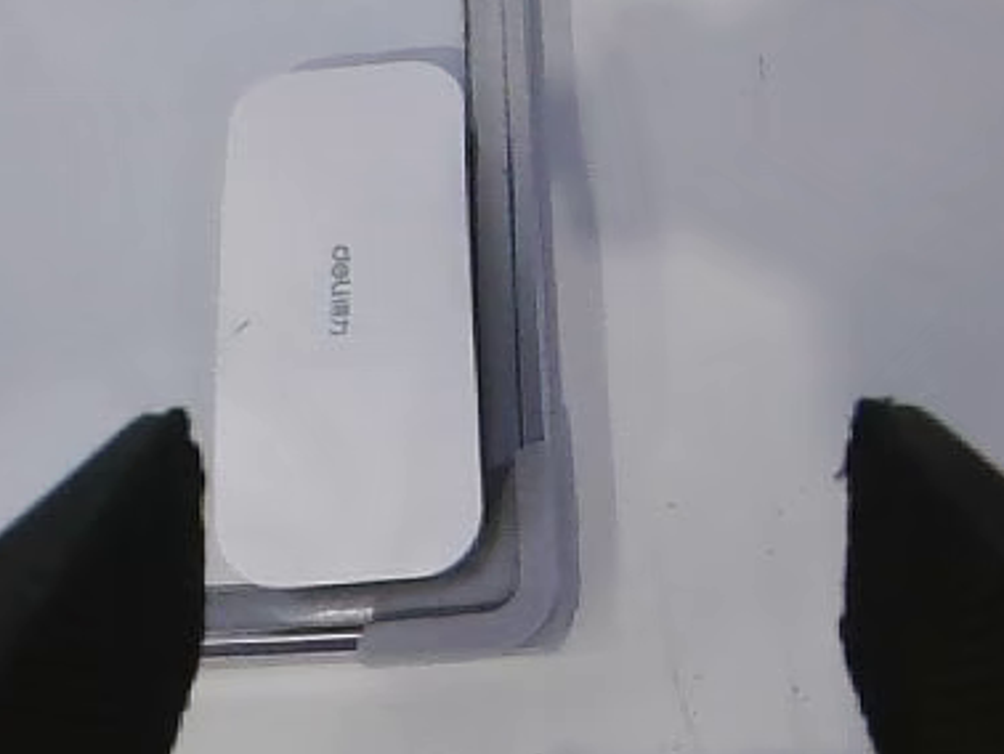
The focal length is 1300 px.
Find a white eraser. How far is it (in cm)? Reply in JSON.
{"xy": [349, 439], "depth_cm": 29.2}
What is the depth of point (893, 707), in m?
0.11
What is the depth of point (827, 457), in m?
0.32
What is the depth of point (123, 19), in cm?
38.5
